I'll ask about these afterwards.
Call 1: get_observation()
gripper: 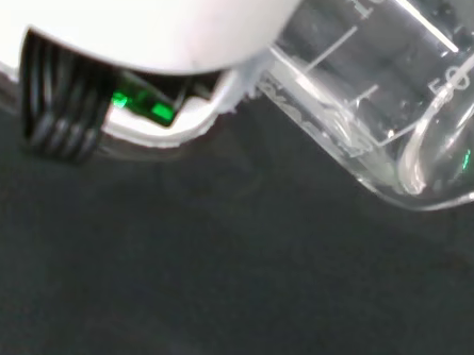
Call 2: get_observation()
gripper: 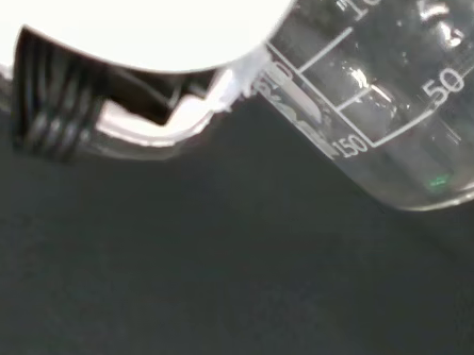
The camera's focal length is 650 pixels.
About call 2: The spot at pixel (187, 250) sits 27 cm from the camera.
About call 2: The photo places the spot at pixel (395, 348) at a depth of 32 cm.
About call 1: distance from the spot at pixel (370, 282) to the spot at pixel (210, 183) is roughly 7 cm
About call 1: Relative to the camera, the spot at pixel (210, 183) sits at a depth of 24 cm.
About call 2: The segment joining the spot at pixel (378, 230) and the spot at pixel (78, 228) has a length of 14 cm.
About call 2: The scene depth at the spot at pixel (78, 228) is 25 cm.
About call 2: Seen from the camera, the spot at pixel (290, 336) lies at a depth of 29 cm.
